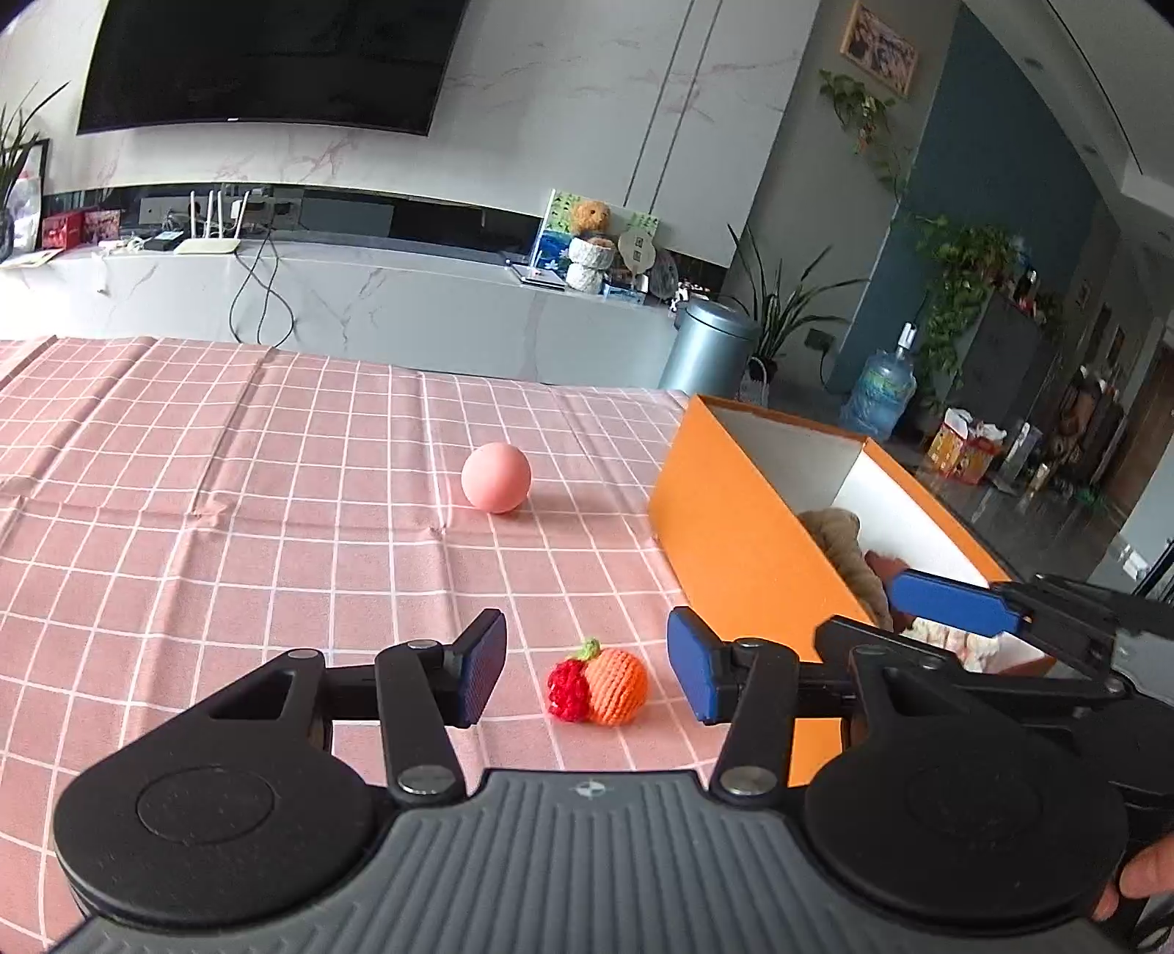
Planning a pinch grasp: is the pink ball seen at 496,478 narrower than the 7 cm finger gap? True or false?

true

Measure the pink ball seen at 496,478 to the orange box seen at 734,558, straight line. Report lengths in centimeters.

That's roughly 17 cm.

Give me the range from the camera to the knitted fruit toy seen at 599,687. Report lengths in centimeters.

About 26 cm.

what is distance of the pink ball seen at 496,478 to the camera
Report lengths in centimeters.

It's roughly 38 cm from the lens.

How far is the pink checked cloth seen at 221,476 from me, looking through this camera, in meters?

Around 0.34 m.

